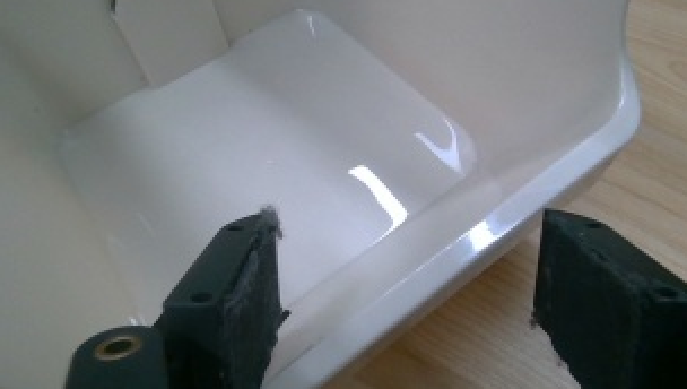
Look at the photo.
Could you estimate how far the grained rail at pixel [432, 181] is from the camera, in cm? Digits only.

Grained rail not found.

What distance is the tray at pixel [261, 143] from the camera at, in cm? Digits only.

19.6

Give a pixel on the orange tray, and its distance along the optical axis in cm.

Not in the image.

Which sits in front relative to the camera, the point at [369, 157] or the point at [566, 295]?

point at [566, 295]

